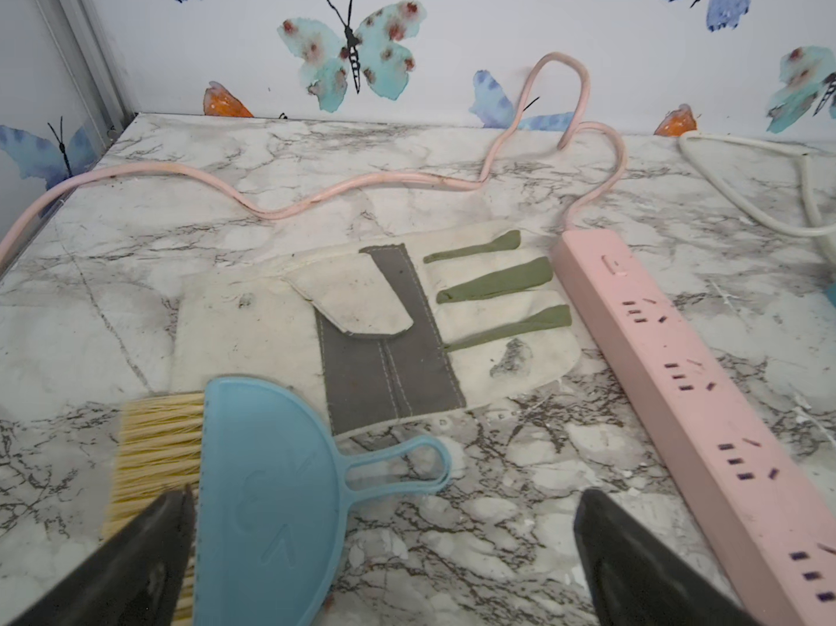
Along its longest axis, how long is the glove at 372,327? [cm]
24 cm end to end.
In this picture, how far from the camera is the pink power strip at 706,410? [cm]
That's 20 cm.
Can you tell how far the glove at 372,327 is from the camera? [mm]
245 mm, roughly.
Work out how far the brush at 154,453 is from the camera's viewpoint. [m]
The camera is 0.18 m from the brush at 154,453.
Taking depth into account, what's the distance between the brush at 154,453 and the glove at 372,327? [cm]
Just about 13 cm.
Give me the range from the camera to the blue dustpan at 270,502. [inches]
Its depth is about 7 in.
